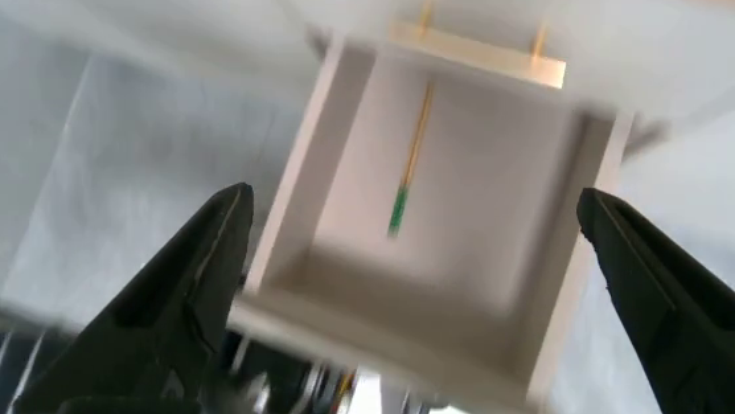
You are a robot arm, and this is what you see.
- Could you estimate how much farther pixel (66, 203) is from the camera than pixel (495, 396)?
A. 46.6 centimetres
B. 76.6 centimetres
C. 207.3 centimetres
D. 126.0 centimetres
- B. 76.6 centimetres
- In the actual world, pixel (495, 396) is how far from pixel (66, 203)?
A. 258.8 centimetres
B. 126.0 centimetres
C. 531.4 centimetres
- B. 126.0 centimetres
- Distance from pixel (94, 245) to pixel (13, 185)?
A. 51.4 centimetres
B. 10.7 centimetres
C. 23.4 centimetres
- C. 23.4 centimetres
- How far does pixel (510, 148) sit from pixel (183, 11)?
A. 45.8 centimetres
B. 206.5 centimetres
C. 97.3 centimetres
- A. 45.8 centimetres
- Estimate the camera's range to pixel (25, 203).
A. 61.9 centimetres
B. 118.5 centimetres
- B. 118.5 centimetres
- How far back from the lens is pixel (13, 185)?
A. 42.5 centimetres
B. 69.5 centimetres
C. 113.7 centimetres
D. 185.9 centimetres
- C. 113.7 centimetres
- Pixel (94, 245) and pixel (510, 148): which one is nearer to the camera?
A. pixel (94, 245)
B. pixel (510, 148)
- B. pixel (510, 148)
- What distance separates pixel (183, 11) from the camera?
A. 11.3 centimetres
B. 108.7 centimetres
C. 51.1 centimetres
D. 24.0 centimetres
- C. 51.1 centimetres
